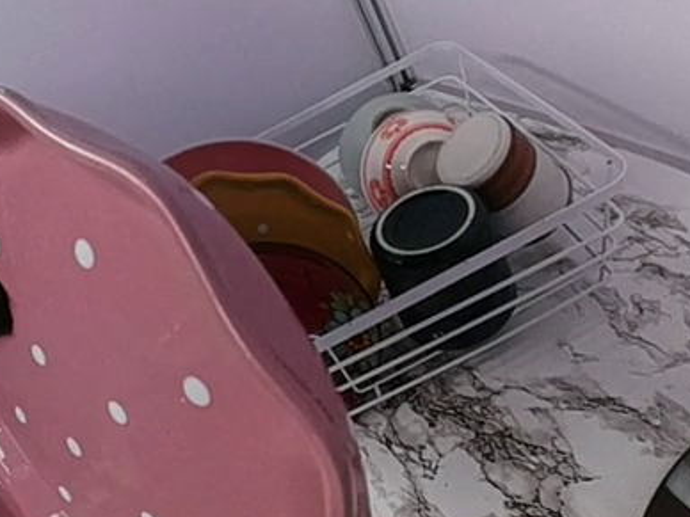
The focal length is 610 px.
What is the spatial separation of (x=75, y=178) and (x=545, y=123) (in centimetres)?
58.8

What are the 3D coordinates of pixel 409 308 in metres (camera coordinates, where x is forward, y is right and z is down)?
(0.389, 0.041, 0.032)

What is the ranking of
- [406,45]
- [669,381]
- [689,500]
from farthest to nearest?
[406,45]
[669,381]
[689,500]

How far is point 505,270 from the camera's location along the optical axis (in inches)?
15.87

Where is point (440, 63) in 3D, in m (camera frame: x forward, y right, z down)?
(0.763, 0.124, -0.253)

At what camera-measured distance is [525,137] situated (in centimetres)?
42.4

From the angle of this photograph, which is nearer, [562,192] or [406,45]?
[562,192]

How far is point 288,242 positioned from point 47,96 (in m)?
0.420

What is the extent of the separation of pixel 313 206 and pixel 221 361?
300mm

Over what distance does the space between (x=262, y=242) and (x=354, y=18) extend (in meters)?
0.514

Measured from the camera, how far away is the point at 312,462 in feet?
0.356

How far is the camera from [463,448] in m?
0.395

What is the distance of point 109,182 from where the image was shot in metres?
0.115

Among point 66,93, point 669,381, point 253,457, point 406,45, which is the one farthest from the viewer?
point 406,45

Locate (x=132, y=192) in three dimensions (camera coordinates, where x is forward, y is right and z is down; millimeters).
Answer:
(112, -40, -13)

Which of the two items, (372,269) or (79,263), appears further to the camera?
(372,269)

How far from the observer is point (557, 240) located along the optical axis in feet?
1.616

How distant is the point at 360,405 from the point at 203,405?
31.1 cm

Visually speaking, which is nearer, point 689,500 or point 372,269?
point 689,500

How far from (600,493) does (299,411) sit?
0.306 metres

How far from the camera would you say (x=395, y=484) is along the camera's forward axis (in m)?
0.394

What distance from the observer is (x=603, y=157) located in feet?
1.797

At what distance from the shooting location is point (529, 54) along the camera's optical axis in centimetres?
61.3
